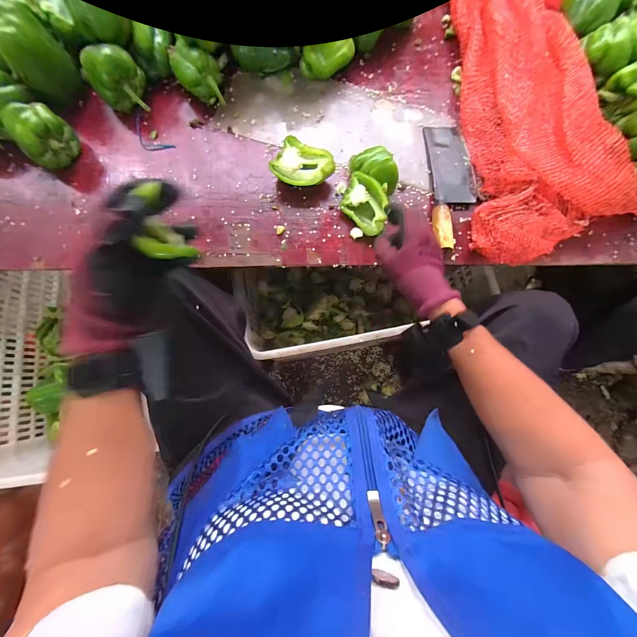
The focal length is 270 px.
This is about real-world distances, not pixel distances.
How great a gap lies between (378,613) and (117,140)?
76.0 centimetres

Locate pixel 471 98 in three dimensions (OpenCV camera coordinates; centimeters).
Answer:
(29.6, -42.4, 52.8)

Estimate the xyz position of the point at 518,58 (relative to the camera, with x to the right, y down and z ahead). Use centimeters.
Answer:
(37.0, -48.0, 50.5)

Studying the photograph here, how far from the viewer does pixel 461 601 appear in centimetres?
13.1

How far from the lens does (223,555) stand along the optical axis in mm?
159

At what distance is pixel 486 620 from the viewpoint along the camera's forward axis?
0.403 ft

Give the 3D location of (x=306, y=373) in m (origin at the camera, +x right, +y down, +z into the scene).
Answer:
(-0.035, 0.163, 0.809)

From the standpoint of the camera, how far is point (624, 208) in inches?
18.24

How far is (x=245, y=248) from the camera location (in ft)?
1.588

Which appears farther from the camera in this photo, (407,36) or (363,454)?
(407,36)

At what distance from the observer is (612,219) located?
0.507 metres

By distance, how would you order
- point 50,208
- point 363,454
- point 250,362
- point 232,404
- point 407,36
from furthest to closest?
1. point 407,36
2. point 50,208
3. point 250,362
4. point 232,404
5. point 363,454

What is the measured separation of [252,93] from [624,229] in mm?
761

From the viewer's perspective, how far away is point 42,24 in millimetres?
477

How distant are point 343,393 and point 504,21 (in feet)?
2.855

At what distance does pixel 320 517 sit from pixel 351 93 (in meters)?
0.696

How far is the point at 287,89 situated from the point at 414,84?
0.259m

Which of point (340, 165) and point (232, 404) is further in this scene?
point (340, 165)

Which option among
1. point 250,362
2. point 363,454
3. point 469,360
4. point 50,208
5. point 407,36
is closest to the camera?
point 363,454

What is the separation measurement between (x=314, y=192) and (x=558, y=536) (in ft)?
1.780

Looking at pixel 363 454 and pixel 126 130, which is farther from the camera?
pixel 126 130

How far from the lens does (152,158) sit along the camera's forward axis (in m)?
0.517

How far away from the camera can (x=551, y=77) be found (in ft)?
1.636
